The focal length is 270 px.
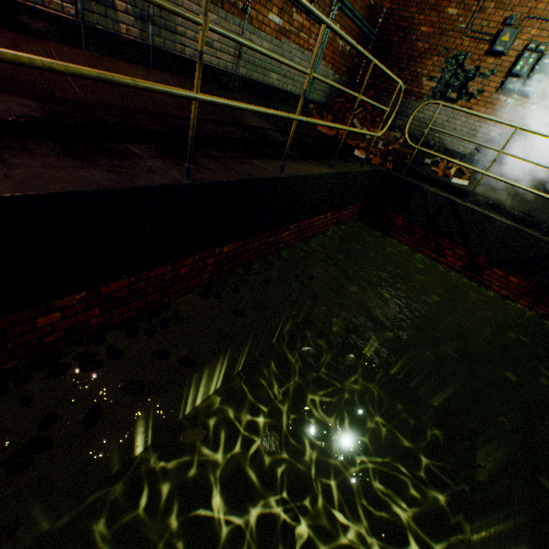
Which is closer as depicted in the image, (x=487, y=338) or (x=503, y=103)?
(x=487, y=338)

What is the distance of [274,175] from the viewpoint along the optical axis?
2895 mm

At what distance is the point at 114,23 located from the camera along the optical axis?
3.01 meters

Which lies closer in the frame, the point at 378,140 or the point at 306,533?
the point at 306,533

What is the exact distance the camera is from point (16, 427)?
7.04 ft

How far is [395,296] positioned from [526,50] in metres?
5.49

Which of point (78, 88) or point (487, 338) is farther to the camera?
point (487, 338)

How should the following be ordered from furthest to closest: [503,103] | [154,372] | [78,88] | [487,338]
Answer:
[503,103] > [487,338] > [154,372] > [78,88]

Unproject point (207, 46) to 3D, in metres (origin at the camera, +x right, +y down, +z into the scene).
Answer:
(-0.96, -3.24, 3.91)

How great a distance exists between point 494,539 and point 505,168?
6.91 metres

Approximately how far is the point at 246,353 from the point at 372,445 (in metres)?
3.56

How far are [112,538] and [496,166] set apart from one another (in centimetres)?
969

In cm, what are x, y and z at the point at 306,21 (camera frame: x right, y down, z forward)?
(59, -464, 502)

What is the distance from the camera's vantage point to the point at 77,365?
2.28 metres

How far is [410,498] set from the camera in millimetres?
5234

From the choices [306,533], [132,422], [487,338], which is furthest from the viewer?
[487,338]

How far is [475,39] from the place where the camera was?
19.2 feet

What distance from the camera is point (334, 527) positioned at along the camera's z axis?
188 inches

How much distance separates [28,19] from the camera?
2.47 m

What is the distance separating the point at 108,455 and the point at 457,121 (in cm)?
922

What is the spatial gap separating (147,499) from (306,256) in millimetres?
4582

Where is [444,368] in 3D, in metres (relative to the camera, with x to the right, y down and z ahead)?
(3.83, 2.11, 6.18)

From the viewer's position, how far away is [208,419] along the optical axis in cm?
508
